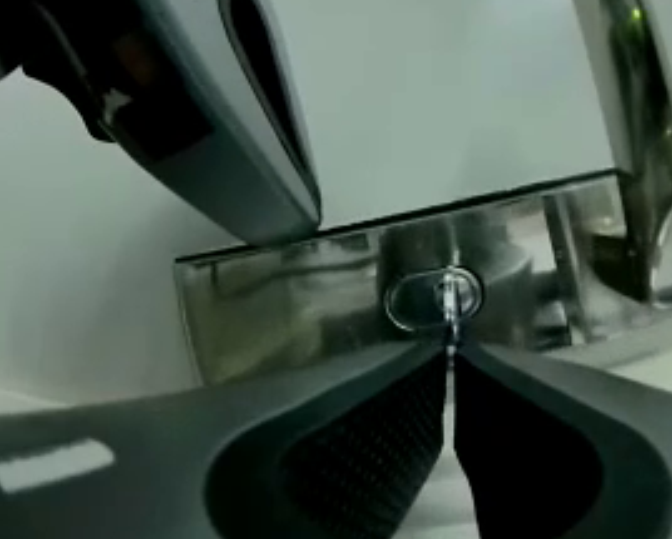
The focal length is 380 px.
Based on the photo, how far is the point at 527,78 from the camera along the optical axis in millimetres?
134

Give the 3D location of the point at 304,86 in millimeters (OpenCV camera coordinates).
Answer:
(-19, -85, 172)

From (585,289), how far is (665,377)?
49 millimetres

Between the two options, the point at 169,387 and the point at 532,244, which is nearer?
the point at 532,244

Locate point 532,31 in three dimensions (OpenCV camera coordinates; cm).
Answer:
(8.3, -10.5, 12.9)

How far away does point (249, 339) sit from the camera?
19.4 centimetres

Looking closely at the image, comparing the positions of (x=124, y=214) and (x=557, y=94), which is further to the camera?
(x=124, y=214)

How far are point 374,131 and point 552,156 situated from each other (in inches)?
3.20

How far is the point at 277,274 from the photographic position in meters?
0.184

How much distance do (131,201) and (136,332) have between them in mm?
72

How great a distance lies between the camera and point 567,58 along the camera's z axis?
0.125m

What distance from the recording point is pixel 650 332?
121 mm

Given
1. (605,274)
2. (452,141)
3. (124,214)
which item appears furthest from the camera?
(124,214)

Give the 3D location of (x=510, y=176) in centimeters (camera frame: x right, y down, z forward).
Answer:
(7.2, -3.7, 14.5)

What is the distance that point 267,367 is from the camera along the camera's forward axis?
0.633 ft

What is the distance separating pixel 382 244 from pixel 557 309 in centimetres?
7.6

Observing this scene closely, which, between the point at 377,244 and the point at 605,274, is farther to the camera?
the point at 377,244

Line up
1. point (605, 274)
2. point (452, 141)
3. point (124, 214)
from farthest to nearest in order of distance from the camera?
point (124, 214) → point (452, 141) → point (605, 274)

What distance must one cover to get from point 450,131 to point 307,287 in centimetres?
9.4

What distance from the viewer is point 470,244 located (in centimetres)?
14.4

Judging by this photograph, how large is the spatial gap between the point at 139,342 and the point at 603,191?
25.0 centimetres

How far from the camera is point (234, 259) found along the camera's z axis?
7.57 inches

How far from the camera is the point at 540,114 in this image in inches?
5.32
